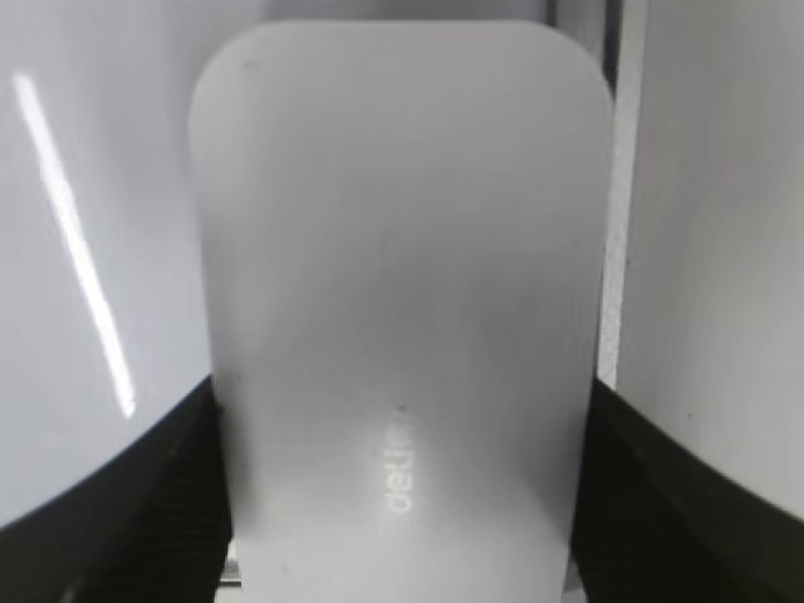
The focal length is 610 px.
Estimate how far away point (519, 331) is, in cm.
9.4
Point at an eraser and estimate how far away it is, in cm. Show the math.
Location: (402, 251)
Edges: (207, 312), (597, 312)
Apparent span = 597 - 207 = 390 px
Actual span ≈ 6.0 cm
Distance = focal length × actual span / apparent span = 610 × 6.0 / 390 = 9.4 cm
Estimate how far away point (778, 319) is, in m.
0.154
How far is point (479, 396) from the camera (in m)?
0.098
